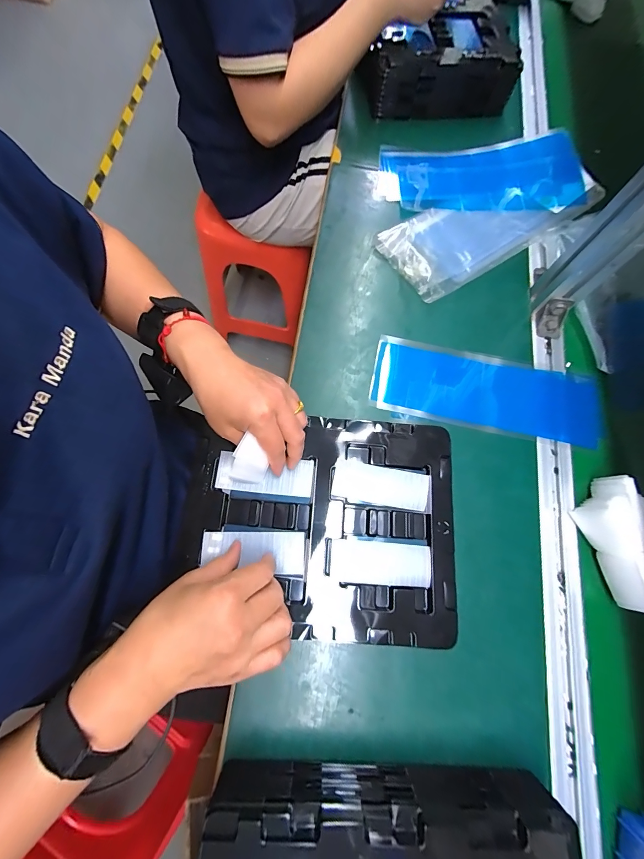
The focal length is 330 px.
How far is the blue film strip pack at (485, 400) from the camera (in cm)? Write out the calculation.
Edges: (373, 370), (601, 417)
Actual span ≈ 28.2 cm
Apparent span = √((601 - 373)² + (417 - 370)²) = 233 px
Distance = focal length × actual span / apparent span = 330 × 28.2 / 233 = 39.9 cm
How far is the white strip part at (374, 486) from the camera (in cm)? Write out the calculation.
Edges: (332, 479), (430, 491)
Actual span ≈ 10.4 cm
Apparent span = √((430 - 332)² + (491 - 479)²) = 99 px
Distance = focal length × actual span / apparent span = 330 × 10.4 / 99 = 34.7 cm
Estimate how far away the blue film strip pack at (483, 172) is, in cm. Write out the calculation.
Edges: (385, 196), (586, 172)
Actual span ≈ 29.9 cm
Apparent span = √((586 - 385)² + (196 - 172)²) = 202 px
Distance = focal length × actual span / apparent span = 330 × 29.9 / 202 = 48.8 cm
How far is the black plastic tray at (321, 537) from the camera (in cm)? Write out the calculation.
Edges: (183, 532), (454, 532)
Actual span ≈ 27.8 cm
Apparent span = 454 - 183 = 271 px
Distance = focal length × actual span / apparent span = 330 × 27.8 / 271 = 33.9 cm
